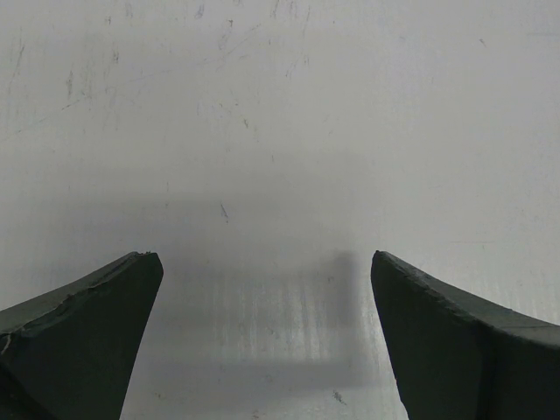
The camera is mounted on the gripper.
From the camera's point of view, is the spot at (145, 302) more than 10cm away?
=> yes
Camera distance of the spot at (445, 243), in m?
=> 0.179
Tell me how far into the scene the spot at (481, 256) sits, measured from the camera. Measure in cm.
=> 17.9
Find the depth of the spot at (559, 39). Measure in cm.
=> 22.6
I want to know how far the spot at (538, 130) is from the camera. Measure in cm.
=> 20.4
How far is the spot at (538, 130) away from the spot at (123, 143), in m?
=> 0.213
